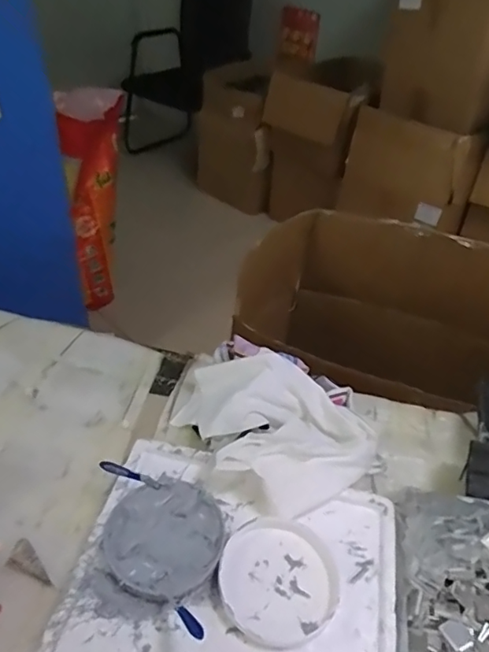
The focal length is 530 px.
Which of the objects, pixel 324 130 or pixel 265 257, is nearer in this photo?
pixel 265 257

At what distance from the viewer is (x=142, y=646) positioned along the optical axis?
38.8 centimetres

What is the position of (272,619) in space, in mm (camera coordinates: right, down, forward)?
(21, 228, 411)

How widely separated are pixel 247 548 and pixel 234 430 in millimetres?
111

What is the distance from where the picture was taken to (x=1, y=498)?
18.68 inches

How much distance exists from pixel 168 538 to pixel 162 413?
155 millimetres

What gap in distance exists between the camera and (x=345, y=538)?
47.1 centimetres

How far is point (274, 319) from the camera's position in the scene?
117.2cm

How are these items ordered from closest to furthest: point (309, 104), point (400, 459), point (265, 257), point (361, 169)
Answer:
1. point (400, 459)
2. point (265, 257)
3. point (361, 169)
4. point (309, 104)

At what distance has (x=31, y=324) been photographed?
652 mm

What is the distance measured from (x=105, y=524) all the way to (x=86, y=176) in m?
1.533

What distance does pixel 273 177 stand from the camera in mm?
2278

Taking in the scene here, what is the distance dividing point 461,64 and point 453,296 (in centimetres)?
89.5

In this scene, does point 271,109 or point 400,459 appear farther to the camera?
point 271,109

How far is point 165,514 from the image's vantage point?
18.31 inches

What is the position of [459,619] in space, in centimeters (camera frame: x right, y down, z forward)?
(17.1, 23.4, 42.1)

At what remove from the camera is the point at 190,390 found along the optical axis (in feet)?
1.959

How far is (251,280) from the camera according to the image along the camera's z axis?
3.313 ft

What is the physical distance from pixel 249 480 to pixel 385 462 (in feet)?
0.490

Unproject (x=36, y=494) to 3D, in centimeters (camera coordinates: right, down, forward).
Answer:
(-19.0, 15.3, 48.3)

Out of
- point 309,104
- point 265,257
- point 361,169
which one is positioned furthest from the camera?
point 309,104

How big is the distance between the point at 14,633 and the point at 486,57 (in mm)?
1760

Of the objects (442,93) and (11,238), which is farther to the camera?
(442,93)
